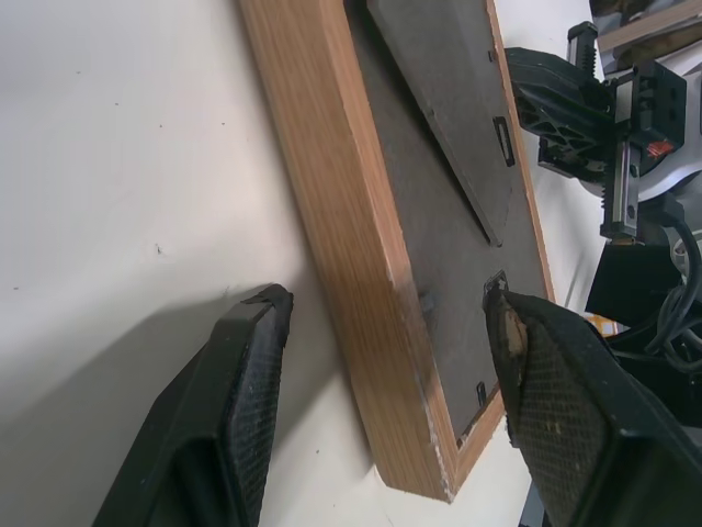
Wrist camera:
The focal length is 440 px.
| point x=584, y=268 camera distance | 14.1 inches |
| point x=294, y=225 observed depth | 4.5 inches |
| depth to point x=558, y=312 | 3.1 inches |
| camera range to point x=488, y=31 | 6.9 inches |
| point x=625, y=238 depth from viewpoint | 7.8 inches |
